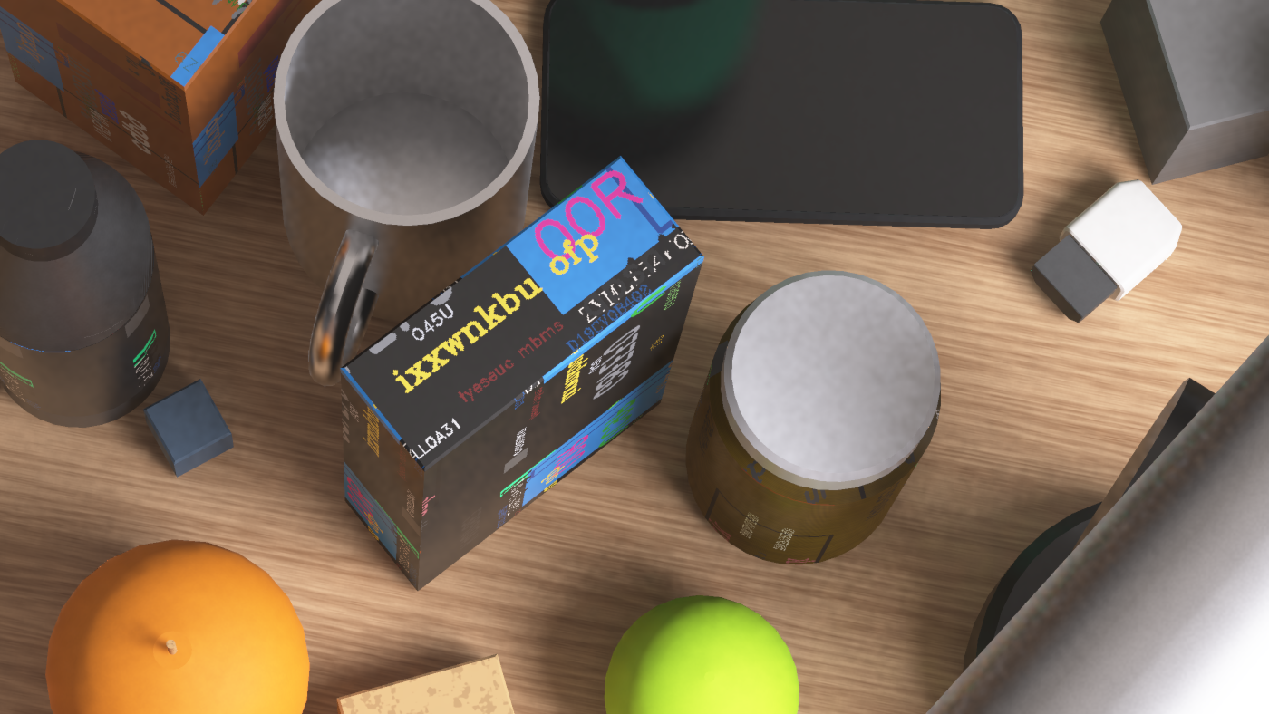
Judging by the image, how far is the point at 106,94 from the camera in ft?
3.830

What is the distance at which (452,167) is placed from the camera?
4.033 ft

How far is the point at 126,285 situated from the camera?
110.0cm

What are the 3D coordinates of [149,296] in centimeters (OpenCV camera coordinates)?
(-13.6, -1.7, 112.8)

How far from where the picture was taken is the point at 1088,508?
1.188m

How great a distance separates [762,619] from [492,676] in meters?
0.081

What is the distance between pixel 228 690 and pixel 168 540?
0.188ft

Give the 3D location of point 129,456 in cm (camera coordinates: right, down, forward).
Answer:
(-15.2, 3.0, 120.5)

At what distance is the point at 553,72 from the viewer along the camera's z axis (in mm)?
1234

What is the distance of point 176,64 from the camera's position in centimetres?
110.4

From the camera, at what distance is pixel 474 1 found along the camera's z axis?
113.5cm

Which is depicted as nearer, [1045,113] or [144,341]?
[144,341]

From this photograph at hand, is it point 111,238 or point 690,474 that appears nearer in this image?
point 111,238

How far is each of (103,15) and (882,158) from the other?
0.849ft

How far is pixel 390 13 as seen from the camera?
1160 millimetres

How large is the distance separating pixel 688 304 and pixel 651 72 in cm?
15.2

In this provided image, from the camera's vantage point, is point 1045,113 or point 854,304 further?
point 1045,113
